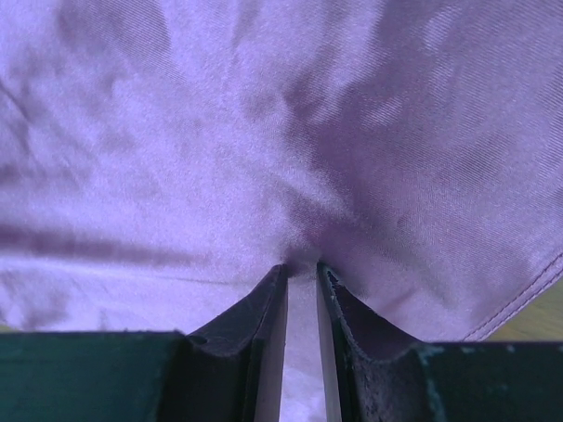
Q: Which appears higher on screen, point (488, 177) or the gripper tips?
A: point (488, 177)
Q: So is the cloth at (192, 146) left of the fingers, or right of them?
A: left
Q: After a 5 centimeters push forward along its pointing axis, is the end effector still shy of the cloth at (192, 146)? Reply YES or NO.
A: NO
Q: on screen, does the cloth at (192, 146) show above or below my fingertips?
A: above
